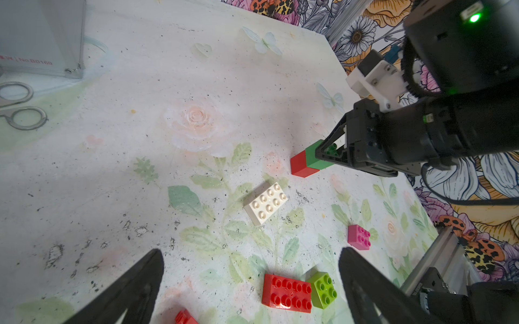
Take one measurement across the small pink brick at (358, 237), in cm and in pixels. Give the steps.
Actual size ≈ 3.8 cm
Edges: (348, 237), (369, 237)
Size in the image = 369 - 348 = 21 px
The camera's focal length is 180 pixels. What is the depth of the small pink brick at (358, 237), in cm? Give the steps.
Distance from the camera = focal length · actual size / size in the image = 180 · 3.8 / 21 = 32.6 cm
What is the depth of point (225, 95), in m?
0.344
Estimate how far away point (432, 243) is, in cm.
46.2
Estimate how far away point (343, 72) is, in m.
0.640
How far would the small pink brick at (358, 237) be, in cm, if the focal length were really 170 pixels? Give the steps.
Distance from the camera = focal length · actual size / size in the image = 170 · 3.8 / 21 = 30.8 cm
